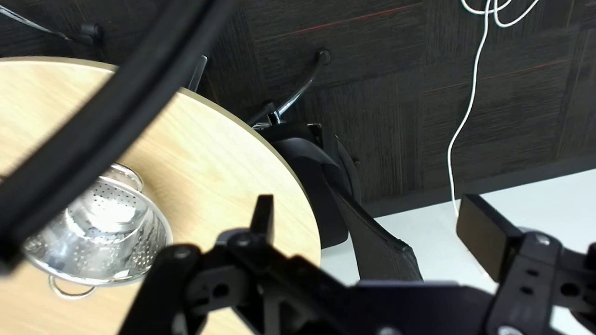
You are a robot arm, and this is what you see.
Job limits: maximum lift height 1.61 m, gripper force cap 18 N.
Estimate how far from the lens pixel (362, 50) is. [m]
around 1.3 metres
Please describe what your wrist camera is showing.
A metal colander sits on a round light-wood surface, with black gripper parts in the foreground and a dark floor, a white cord and a chair-like black object beyond.
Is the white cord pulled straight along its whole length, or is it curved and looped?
Curved and looped
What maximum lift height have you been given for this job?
1.61 m
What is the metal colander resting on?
A round wooden surface
